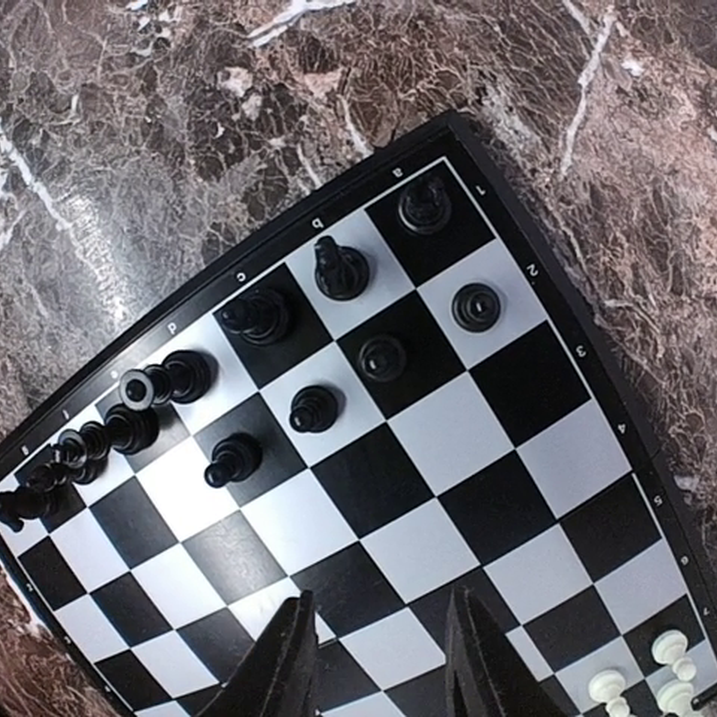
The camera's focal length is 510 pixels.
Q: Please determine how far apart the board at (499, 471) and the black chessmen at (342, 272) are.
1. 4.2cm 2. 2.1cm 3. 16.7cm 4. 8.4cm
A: 4
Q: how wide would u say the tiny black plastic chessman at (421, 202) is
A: 1.7cm
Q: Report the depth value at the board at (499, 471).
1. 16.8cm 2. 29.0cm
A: 1
